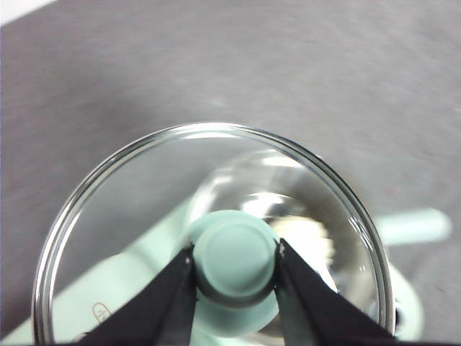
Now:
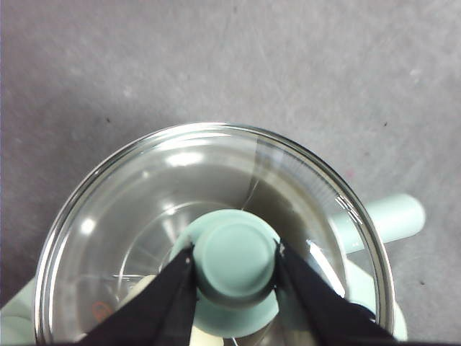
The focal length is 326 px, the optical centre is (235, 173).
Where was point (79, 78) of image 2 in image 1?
[185, 87]
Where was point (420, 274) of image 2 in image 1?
[439, 282]
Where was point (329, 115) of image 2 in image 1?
[379, 139]
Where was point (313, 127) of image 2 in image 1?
[364, 148]
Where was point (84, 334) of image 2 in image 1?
moved
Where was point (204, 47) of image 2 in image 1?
[282, 71]
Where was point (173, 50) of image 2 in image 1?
[257, 72]
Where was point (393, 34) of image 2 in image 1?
[446, 76]
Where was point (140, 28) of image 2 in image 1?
[233, 51]
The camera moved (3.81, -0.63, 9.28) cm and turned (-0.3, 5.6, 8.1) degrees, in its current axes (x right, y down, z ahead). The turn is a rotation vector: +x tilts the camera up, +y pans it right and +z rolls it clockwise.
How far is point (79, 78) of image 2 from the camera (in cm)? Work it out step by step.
Same point in image 1: (185, 87)
Lens distortion: small
Corrected for the turn = (185, 87) rotated by (0.3, -5.6, -8.1) degrees = (140, 94)
Shift in x = 140 − 79 = 61 px
Pixels from centre = 140 − 235 = -95 px
Depth = (focal length × move right − pixels from centre × move ahead) / shift = (326 × 3.81 − (-95) × 9.28) / 61 = (1242.06 − (-881.6)) / 61 = 2123.66 / 61 = 34.8 cm
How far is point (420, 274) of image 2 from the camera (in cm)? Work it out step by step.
Same point in image 1: (439, 282)
Lens distortion: small
Corrected for the turn = (439, 282) rotated by (0.3, -5.6, -8.1) degrees = (409, 248)
Shift in y = 248 − 274 = -26 px
Pixels from centre = 248 − 173 = 75 px
Depth = (focal length × move down − pixels from centre × move ahead) / shift = (326 × (-0.63) − 75 × 9.28) / (-26) = (-205.38 − 696) / (-26) = -901.38 / (-26) = 34.7 cm
